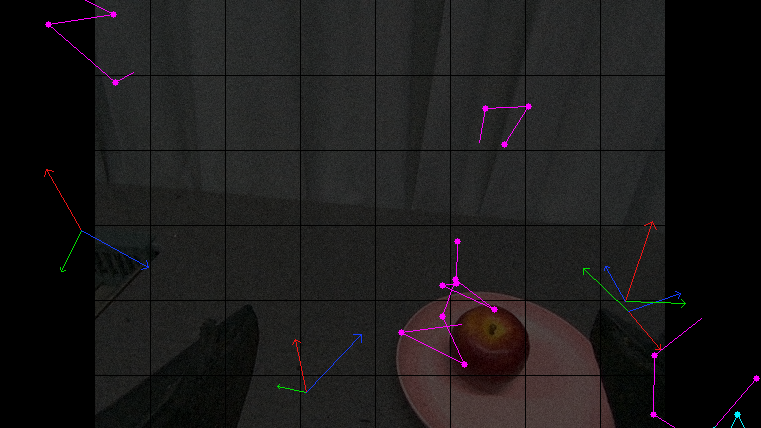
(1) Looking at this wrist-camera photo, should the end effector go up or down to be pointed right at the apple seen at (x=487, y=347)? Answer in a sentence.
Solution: To aim directly at the apple seen at (x=487, y=347), the end effector must shift, in its own camera frame, down.
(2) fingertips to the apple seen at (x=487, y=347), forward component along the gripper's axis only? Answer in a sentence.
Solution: Along the tool axis, the apple seen at (x=487, y=347) sits beyond the tool tip by 20.6 cm.
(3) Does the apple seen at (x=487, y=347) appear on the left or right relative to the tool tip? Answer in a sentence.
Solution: For alignment with the apple seen at (x=487, y=347), the direction of travel is right.
